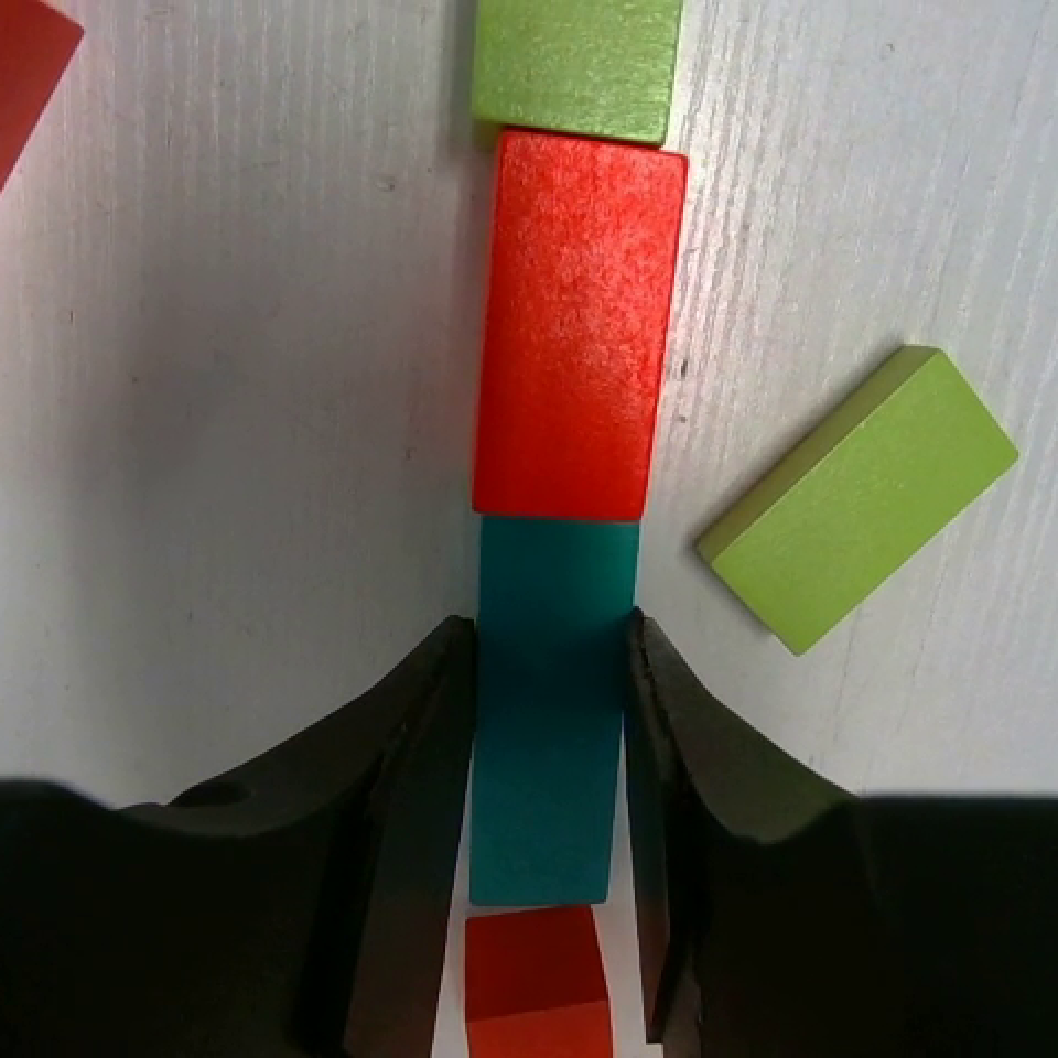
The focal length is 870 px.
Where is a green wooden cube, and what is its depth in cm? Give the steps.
Location: (907, 452)
Opposite edges: (744, 600), (973, 390)
Span in pixels = √((973 - 744)² + (600 - 390)²) = 311 px
Real span ≈ 4.9 cm
Distance from the camera = focal length × real span / span in pixels = 870 × 4.9 / 311 = 13.7 cm
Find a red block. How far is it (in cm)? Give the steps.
Location: (589, 210)
Opposite edges: (563, 516), (595, 142)
Span in pixels = √((595 - 563)² + (516 - 142)²) = 375 px
Real span ≈ 4.9 cm
Distance from the camera = focal length × real span / span in pixels = 870 × 4.9 / 375 = 11.4 cm
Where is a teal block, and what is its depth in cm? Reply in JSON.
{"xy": [554, 578], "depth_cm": 13.7}
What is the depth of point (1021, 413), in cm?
15.2
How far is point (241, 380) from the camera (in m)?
0.135
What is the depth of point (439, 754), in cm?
10.9
